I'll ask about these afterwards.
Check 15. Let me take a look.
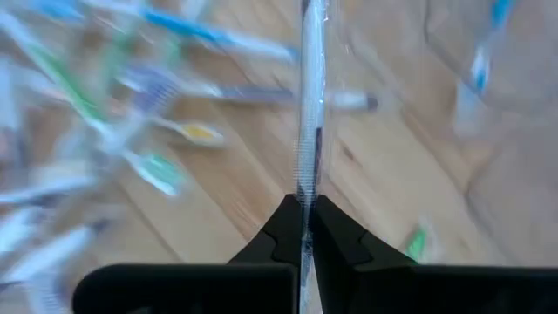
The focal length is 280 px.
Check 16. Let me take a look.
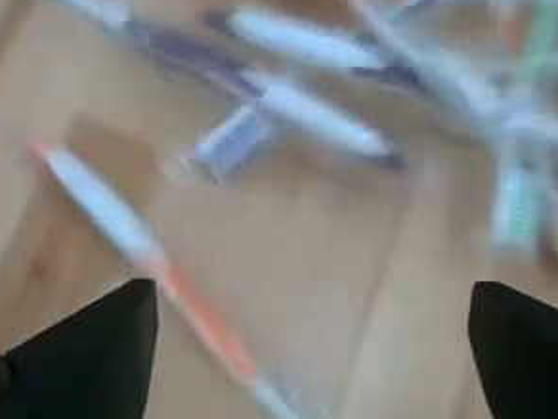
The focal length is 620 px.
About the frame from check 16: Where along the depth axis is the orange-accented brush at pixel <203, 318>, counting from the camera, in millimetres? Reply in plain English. It's 228 millimeters away.
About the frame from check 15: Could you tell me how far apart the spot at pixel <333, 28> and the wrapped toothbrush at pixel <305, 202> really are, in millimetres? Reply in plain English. Roughly 183 millimeters.
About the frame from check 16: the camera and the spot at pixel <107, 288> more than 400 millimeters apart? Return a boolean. false
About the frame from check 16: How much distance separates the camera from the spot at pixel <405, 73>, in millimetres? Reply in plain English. Looks like 234 millimeters.
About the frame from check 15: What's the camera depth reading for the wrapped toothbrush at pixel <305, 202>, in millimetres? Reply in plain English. Somewhere near 97 millimeters.
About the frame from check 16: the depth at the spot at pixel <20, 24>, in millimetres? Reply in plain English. Estimated at 235 millimeters.
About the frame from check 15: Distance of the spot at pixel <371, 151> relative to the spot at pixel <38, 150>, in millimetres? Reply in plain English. It's about 241 millimeters.
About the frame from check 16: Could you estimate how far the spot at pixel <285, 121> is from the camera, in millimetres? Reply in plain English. It's roughly 237 millimeters from the lens.
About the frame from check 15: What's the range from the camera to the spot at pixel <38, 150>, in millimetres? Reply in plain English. I'd say 194 millimeters.
